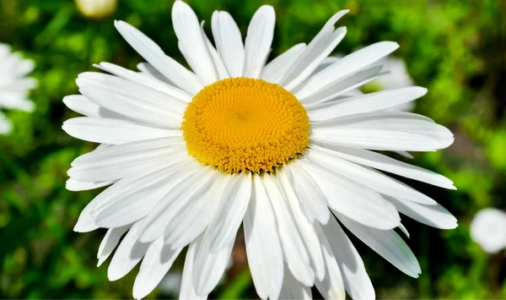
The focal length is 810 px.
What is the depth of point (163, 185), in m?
0.159
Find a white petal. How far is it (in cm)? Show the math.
Location: (391, 166)
Opposite edges: (324, 147), (452, 184)
Span in pixels = √((452 - 324)² + (184 - 147)²) = 133 px
Real span ≈ 2.6 cm
Distance from the camera = focal length · real span / span in pixels = 810 · 2.6 / 133 = 15.8 cm
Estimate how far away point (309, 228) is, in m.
0.155
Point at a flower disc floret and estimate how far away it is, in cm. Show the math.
Location: (245, 125)
Opposite edges: (181, 125), (308, 127)
Span in pixels = √((308 - 181)² + (127 - 125)²) = 127 px
Real span ≈ 2.6 cm
Distance from the camera = focal length · real span / span in pixels = 810 · 2.6 / 127 = 16.6 cm
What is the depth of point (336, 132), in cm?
16.8
